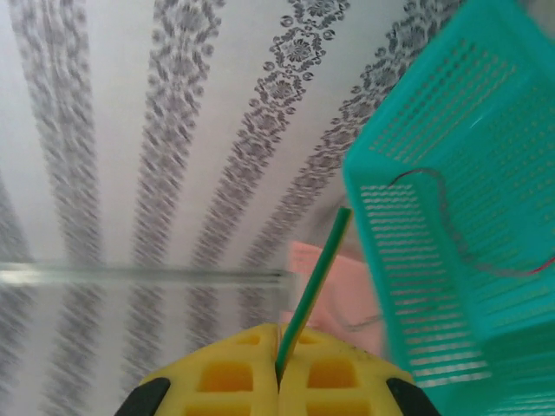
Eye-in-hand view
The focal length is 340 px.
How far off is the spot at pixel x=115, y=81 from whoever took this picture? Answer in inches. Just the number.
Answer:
16.7
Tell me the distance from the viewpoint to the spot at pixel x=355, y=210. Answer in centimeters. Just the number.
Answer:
44.5
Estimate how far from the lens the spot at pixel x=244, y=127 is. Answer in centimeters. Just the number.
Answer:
51.5
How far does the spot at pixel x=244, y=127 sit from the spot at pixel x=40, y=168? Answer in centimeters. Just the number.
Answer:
32.4
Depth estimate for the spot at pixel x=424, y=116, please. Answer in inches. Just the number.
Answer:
15.9
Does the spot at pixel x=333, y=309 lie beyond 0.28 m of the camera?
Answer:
yes
